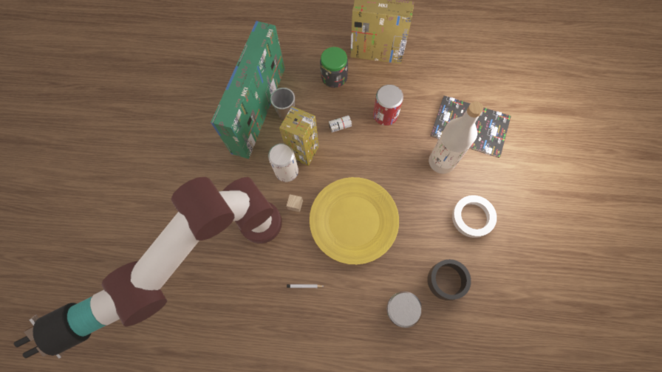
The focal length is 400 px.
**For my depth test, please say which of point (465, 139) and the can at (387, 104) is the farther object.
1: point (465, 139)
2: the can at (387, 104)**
2

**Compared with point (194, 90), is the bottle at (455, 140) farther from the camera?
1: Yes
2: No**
2

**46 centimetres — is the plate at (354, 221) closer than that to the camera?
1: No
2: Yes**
1

